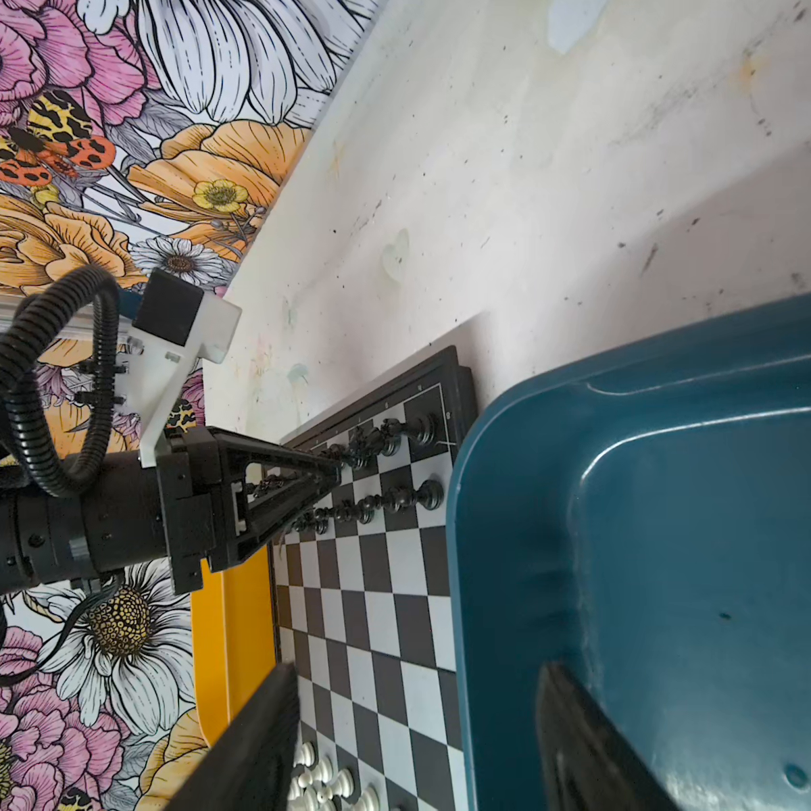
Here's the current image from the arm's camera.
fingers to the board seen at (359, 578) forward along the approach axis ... 18.0 cm
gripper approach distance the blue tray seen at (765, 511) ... 5.6 cm
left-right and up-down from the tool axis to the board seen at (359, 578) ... 3.7 cm to the left and 14.4 cm down
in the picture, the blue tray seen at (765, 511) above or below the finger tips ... above
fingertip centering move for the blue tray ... 11.3 cm to the right and 0.0 cm up
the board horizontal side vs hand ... left
